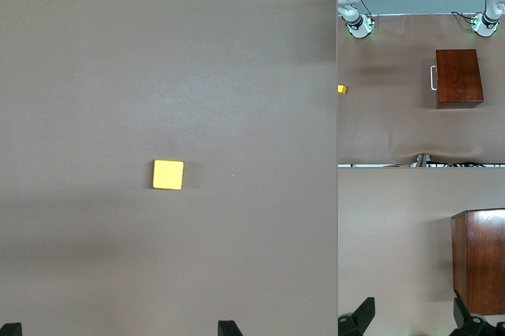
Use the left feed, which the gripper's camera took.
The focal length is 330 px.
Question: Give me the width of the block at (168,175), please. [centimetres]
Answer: ~5.3 centimetres

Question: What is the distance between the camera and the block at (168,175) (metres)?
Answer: ~0.591 metres

